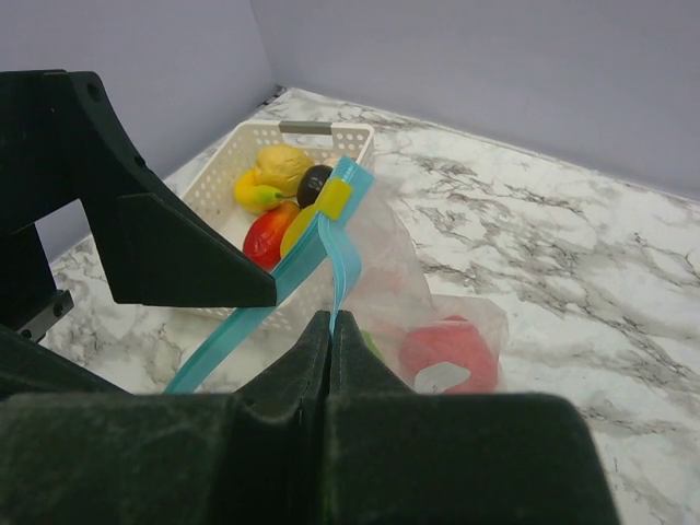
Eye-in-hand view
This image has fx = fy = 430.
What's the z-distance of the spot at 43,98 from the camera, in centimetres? Its depth is about 15.9 centimetres.
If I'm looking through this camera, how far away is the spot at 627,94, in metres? 0.484 metres.
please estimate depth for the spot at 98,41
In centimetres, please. That's 60.7 centimetres.
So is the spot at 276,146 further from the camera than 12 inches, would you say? Yes
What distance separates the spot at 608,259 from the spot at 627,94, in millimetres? It comes to 191 millimetres.
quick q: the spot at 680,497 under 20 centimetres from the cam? No
